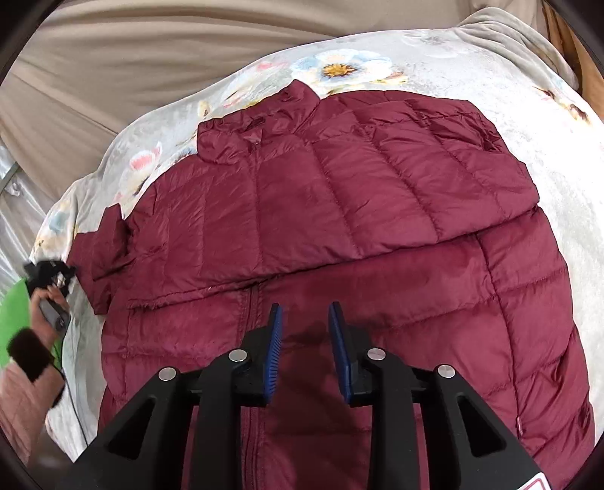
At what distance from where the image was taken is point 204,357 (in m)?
0.165

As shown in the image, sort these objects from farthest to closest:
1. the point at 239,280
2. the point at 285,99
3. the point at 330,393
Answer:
the point at 285,99
the point at 239,280
the point at 330,393

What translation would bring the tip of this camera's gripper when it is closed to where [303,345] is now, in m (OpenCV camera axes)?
(0.000, 0.024, 0.018)

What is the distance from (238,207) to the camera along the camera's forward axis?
0.786 feet

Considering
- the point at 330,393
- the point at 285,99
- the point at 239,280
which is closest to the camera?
the point at 330,393

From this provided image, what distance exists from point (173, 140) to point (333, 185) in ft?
1.463

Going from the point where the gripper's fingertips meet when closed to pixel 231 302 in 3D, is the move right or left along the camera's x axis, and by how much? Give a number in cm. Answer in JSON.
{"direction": "left", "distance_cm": 5.8}

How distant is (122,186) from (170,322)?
0.486 meters

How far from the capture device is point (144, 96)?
0.376m

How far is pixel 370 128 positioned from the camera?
0.754 ft

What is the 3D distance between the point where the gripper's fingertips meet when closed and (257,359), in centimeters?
5.3

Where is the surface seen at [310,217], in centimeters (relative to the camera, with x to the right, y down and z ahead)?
(0.7, -3.3, 20.0)

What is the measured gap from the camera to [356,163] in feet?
0.696

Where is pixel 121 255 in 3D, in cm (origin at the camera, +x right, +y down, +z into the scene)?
(-25.7, 0.1, 25.6)

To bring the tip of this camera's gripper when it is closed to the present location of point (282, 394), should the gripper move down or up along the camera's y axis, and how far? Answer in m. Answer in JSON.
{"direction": "down", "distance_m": 0.059}

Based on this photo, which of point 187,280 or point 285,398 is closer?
point 285,398

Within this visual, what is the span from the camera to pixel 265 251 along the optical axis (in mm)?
193

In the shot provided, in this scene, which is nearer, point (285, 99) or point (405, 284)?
point (405, 284)

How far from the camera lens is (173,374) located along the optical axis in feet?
0.210

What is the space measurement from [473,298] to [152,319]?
292 millimetres

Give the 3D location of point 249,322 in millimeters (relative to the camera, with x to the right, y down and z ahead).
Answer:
(-40, 51, 167)

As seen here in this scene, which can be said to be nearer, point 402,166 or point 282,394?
point 282,394

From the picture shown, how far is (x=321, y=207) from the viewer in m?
0.201

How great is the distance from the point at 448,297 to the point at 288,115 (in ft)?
0.963

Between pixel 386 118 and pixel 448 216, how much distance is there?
15.0cm

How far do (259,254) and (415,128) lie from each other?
0.214 meters

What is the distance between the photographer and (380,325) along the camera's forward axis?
0.457 ft
